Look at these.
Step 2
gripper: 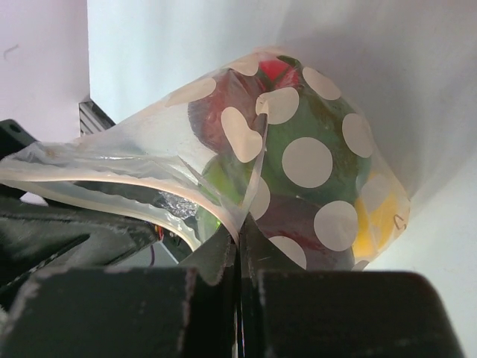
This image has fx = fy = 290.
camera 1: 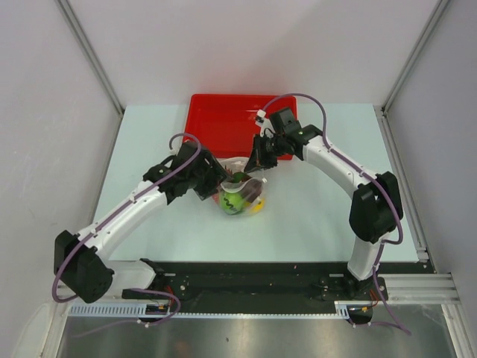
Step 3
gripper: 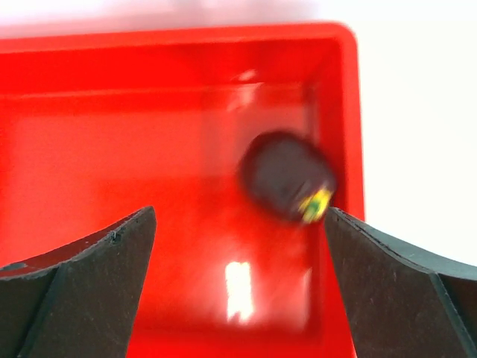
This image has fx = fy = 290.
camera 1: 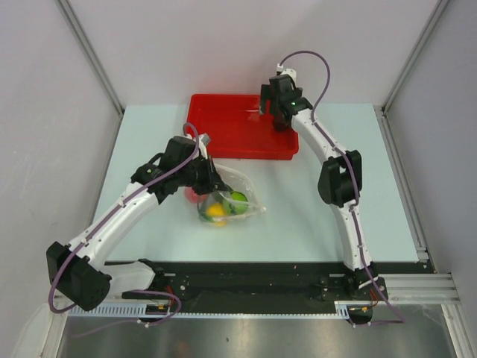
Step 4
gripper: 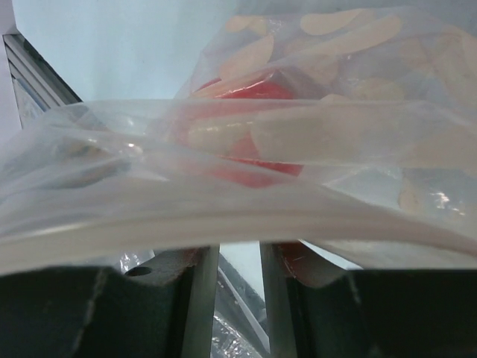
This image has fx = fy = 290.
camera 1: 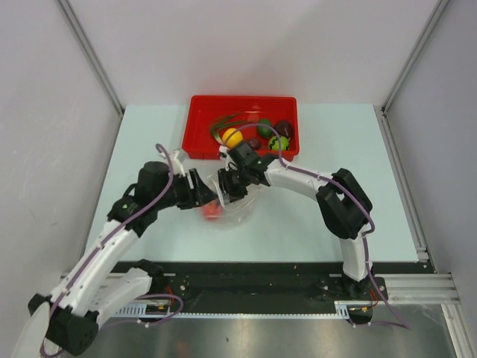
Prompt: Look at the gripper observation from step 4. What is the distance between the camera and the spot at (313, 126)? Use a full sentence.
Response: The distance between the camera and the spot at (313, 126) comes out to 18.8 cm.

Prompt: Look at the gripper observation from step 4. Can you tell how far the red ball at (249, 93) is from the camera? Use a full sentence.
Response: From where the picture was taken, the red ball at (249, 93) is about 21.4 cm away.

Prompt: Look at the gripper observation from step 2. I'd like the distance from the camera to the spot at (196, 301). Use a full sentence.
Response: The spot at (196, 301) is at a depth of 3.8 cm.

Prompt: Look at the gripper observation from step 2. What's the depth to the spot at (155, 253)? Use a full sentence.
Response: The camera sees the spot at (155, 253) at a depth of 63.3 cm.

